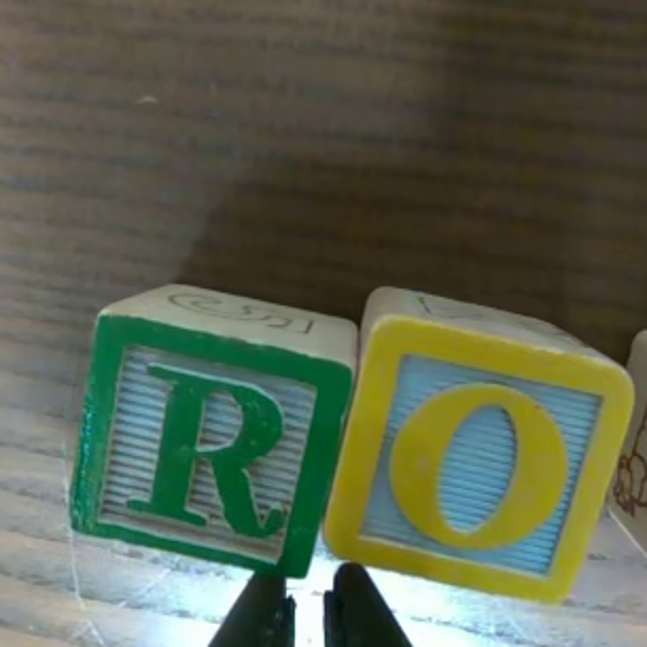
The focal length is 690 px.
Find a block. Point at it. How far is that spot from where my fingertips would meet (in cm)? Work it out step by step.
Where the fingertips would meet: at (294, 605), depth: about 9.5 cm
Block: at (493, 401), depth: about 7.6 cm
Ahead = object depth - fingertip depth = 7.6 - 9.5 = -1.9 cm
Right of the fingertips: about 2.2 cm
Down from the fingertips: about -2.9 cm
Distance = sqrt(ahead^2 + right^2 + down^2) = sqrt((-1.9)^2 + 2.2^2 + (-2.9)^2) = 4.1 cm
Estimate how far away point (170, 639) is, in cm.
11.9
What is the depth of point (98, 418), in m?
0.080
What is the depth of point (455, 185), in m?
0.100
